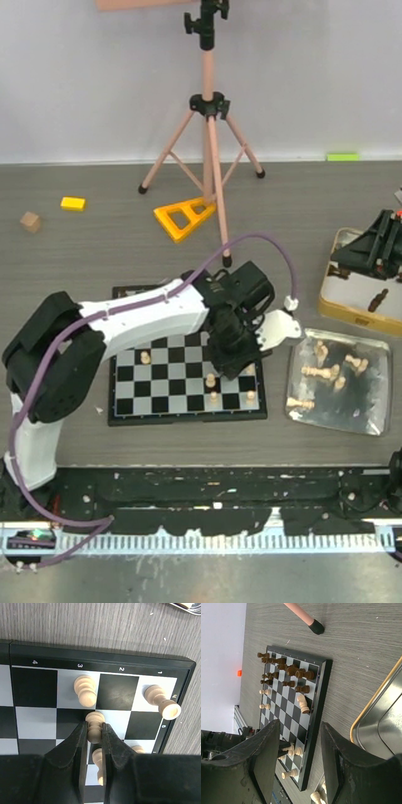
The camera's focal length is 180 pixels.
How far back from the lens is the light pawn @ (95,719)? approximately 5.8 inches
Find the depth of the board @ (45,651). approximately 4.9 inches
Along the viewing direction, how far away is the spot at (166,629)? approximately 5.8 inches
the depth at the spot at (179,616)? approximately 5.6 inches
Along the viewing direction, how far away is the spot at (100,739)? approximately 5.3 inches
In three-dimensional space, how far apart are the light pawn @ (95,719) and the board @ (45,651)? approximately 2.5 inches
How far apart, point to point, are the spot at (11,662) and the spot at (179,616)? approximately 5.2 inches
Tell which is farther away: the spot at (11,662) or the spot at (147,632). the spot at (147,632)
